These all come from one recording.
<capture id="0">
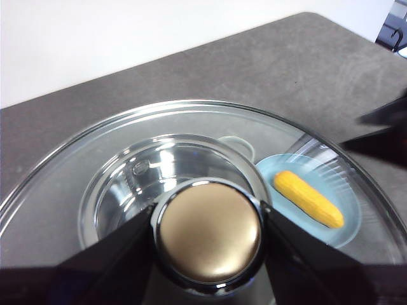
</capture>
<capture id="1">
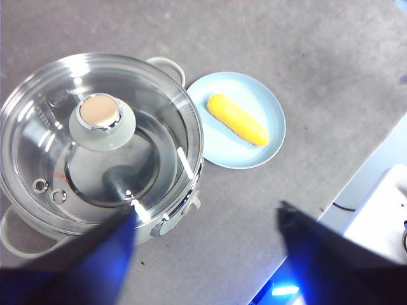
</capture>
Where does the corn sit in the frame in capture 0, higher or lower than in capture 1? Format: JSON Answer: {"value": "lower"}
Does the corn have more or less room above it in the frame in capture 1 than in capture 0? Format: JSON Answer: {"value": "less"}
